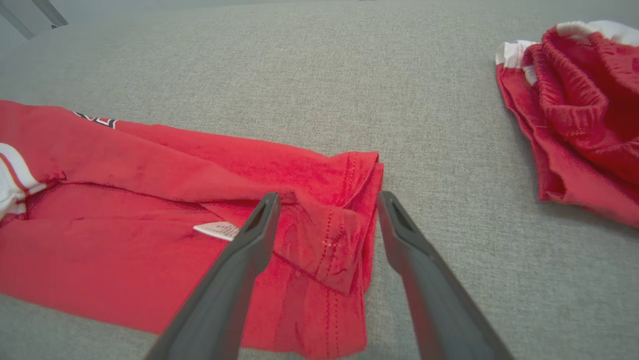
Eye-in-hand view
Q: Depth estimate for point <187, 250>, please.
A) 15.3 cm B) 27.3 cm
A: A)
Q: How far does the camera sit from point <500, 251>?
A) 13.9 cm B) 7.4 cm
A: A)
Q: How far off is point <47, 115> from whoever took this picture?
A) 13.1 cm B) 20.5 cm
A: B)
